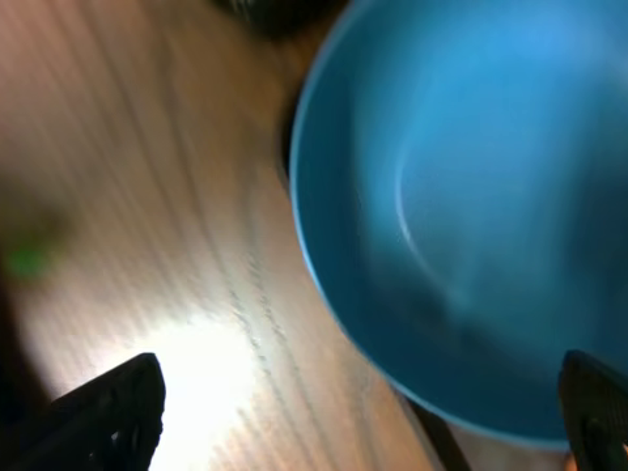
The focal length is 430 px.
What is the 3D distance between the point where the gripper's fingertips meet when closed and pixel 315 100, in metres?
0.11

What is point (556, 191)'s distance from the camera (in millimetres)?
196

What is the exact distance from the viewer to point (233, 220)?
218 millimetres

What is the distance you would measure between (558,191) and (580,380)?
140 mm

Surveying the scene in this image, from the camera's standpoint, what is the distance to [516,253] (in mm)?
198

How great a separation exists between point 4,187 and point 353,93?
19.1 centimetres

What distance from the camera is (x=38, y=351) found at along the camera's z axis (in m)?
0.23

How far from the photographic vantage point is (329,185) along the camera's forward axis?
0.18 meters

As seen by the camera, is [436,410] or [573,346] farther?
[573,346]

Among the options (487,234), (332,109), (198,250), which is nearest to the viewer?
(332,109)

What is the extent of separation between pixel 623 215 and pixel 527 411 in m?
0.10

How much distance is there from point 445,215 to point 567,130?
72mm

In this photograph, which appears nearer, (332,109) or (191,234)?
(332,109)

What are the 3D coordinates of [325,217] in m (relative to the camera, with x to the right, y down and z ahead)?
(0.005, -0.007, 0.178)

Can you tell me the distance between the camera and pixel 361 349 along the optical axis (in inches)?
6.14

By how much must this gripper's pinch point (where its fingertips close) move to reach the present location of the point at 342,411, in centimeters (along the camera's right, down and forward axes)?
(0.6, 5.2, 11.2)

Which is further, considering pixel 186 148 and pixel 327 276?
pixel 186 148

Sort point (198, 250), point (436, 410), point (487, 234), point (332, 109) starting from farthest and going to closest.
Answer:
point (198, 250), point (487, 234), point (332, 109), point (436, 410)

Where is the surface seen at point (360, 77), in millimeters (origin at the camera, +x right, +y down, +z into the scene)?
(20, -66, 177)

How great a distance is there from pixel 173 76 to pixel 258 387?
0.540 feet

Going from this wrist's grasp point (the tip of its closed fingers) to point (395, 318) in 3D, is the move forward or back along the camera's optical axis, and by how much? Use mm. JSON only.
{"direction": "forward", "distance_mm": 97}

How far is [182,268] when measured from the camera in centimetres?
22.1

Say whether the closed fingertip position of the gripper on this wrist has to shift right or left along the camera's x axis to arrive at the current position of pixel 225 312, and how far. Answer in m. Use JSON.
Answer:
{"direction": "left", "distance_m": 0.052}

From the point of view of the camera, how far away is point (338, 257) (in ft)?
0.59

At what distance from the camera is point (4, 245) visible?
0.23m

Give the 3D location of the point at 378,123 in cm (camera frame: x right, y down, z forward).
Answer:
(3.0, -5.2, 19.4)

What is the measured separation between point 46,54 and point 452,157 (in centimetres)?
21.9
